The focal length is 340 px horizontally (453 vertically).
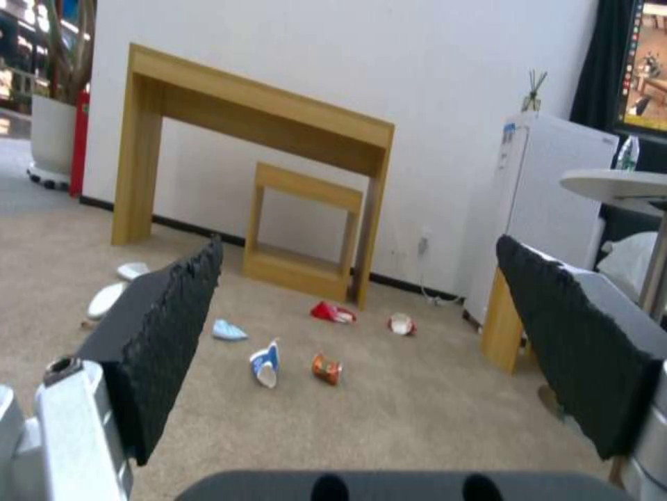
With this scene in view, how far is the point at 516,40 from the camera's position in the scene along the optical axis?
7.693 ft

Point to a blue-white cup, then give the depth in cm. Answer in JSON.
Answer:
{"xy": [266, 362], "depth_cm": 97.5}

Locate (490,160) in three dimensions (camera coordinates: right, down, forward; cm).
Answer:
(115.3, -48.9, 243.3)

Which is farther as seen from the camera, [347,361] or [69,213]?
[69,213]

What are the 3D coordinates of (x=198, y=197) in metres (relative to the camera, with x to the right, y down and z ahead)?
(-0.933, -0.265, 2.287)

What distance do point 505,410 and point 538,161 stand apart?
1126 mm

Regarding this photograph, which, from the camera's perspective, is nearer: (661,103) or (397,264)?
(661,103)

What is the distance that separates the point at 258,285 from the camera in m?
1.726

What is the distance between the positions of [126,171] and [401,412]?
1562mm

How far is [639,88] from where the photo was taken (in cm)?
105.3

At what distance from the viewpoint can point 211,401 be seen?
0.862 meters

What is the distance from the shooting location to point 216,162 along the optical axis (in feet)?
7.482

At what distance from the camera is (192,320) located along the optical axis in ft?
0.286

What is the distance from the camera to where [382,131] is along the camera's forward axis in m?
1.726

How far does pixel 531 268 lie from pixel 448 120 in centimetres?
249.7

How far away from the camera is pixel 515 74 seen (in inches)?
93.52

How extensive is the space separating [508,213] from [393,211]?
0.779 meters

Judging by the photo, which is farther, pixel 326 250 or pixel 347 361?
pixel 326 250
